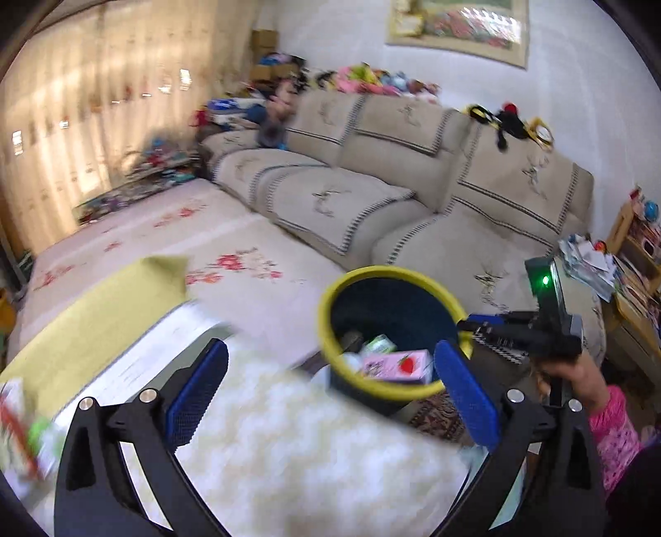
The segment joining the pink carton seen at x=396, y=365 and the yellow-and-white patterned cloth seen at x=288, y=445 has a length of 9.8 inches.
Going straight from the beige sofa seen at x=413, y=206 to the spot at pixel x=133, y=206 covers 81.3 inches.
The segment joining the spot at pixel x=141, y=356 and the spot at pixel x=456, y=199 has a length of 52.2 inches.
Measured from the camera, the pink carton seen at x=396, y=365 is 14.7 inches away.
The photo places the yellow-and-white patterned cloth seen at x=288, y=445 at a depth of 6.7 inches.
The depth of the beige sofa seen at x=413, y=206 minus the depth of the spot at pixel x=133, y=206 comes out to -17.0 inches.
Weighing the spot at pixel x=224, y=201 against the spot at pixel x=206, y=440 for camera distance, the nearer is the spot at pixel x=206, y=440.
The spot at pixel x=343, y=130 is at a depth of 59.9 inches.
